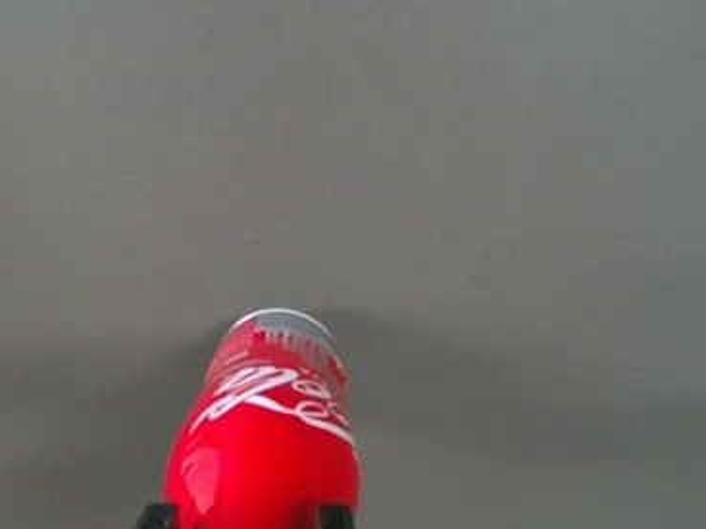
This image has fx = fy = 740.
In this image, the depth of the bottle seen at 260,445 is roughly 16 centimeters.
Looking through the camera, point 247,68 is about 30 centimeters away.
From the viewpoint of this photo, point 437,81 is 31 centimeters away.
Measured point to point, the bottle seen at 260,445 and point 249,116 are 18 centimeters apart.
The 3D distance between point 620,24 and point 224,18 comes to 16 centimeters.
The distance between the lens and point 249,116 is 31 centimeters.
The distance between the lens and point 620,24 is 31 centimeters.
The estimated depth of point 224,18 from the camera is 30 centimeters.
